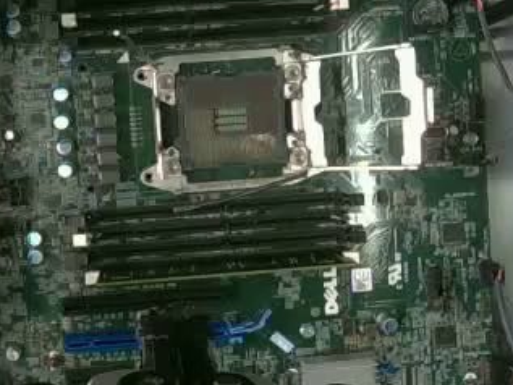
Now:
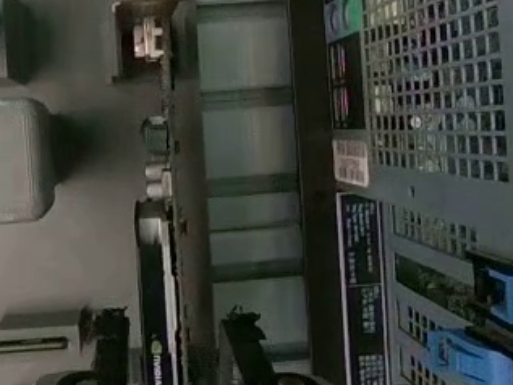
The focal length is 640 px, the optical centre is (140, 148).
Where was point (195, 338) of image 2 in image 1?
out of view
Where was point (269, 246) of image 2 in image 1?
out of view
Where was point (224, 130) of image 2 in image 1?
out of view
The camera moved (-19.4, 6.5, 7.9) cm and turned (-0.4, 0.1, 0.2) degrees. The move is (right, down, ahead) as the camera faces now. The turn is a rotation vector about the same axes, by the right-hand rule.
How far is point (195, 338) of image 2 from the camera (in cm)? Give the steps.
Same point in image 1: out of view, so can't triangulate
Depth by eye ≈ 28.9 cm
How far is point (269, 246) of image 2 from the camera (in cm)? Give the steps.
Same point in image 1: out of view, so can't triangulate
Depth by eye ≈ 29.3 cm
